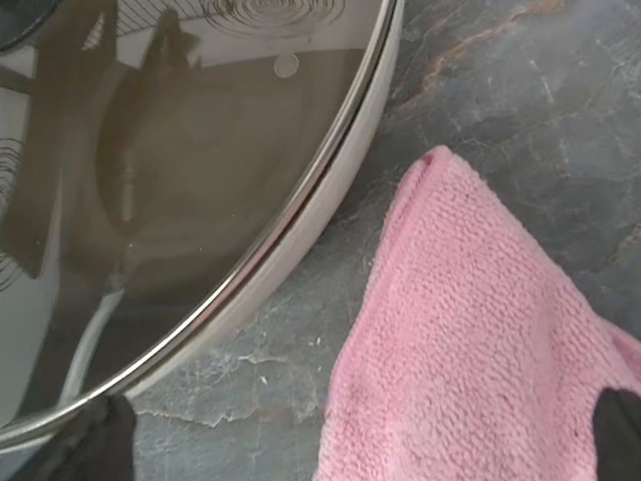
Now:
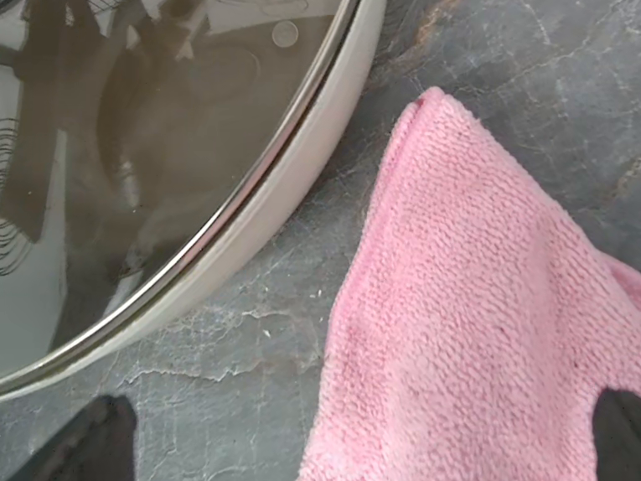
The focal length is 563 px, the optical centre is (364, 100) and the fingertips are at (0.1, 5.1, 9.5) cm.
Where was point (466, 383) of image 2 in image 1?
[469, 452]
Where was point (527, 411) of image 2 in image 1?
out of view
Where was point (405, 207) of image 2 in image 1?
[411, 266]
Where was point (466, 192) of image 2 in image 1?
[472, 255]
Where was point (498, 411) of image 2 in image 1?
out of view
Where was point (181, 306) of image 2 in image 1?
[186, 362]
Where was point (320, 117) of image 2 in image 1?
[338, 174]
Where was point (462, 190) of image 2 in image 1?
[468, 253]
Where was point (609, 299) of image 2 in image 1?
[610, 369]
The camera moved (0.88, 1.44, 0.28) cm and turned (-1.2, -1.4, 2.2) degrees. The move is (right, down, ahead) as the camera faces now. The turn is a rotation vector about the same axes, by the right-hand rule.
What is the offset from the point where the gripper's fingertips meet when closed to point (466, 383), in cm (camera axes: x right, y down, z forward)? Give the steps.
In image 1: (469, 452)
Lens distortion: small, but non-square pixels can throw off triangulation
Depth by eye: about 16.5 cm
Right of the camera: about 3.0 cm
Down from the camera: about 7.7 cm
Offset = (right, down, depth) - fingertips = (3.0, 7.7, 16.5) - (0.1, 5.1, 9.5) = (2.9, 2.6, 7.0) cm
Between the fingers? no
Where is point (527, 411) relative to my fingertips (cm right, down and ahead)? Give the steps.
In image 1: out of view, so can't triangulate
Depth by eye: about 16.2 cm
Right of the camera: about 4.7 cm
Down from the camera: about 8.4 cm
Offset = (right, down, depth) - fingertips = (4.7, 8.4, 16.2) - (0.1, 5.1, 9.5) = (4.6, 3.3, 6.7) cm
Between the fingers? no
